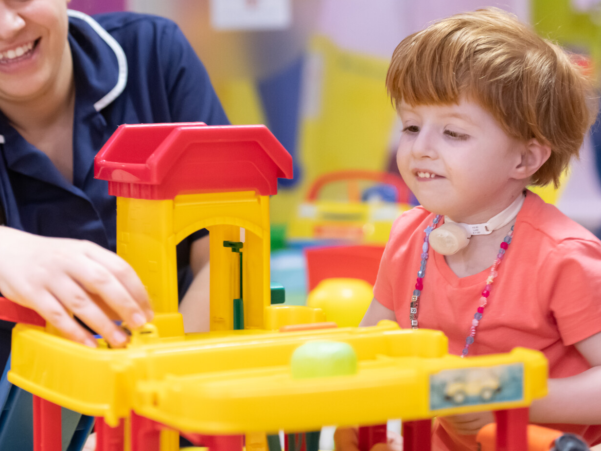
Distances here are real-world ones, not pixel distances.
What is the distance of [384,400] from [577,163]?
0.61 meters

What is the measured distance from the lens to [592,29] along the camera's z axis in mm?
6283

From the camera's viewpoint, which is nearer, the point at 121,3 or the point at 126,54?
the point at 126,54

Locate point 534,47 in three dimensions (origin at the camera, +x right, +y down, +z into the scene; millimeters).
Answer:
(220, -167, 951)

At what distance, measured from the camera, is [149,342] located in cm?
70

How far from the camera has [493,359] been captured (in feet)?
2.15

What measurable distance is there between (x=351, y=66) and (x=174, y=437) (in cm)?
300

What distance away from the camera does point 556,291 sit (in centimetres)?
91

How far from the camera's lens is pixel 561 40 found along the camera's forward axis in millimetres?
1164

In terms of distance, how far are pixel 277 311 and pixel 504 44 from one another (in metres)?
0.35

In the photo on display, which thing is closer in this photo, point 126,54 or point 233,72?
point 126,54

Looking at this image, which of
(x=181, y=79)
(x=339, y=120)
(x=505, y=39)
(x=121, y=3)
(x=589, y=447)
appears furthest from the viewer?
(x=339, y=120)

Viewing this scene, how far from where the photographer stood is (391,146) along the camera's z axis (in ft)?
13.5

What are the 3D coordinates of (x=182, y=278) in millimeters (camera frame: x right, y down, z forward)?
(-147, 65, 1242)

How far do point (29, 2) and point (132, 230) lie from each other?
476mm

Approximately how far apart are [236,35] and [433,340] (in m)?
2.78

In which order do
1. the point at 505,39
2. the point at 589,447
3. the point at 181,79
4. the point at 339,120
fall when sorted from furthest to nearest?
the point at 339,120, the point at 181,79, the point at 505,39, the point at 589,447

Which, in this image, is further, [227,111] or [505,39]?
[227,111]

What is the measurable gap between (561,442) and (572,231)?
11.4 inches

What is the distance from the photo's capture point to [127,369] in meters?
0.63

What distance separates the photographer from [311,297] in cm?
133

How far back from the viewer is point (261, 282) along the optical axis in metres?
0.82

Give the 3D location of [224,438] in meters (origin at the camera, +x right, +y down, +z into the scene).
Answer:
(-0.04, 0.12, 0.57)
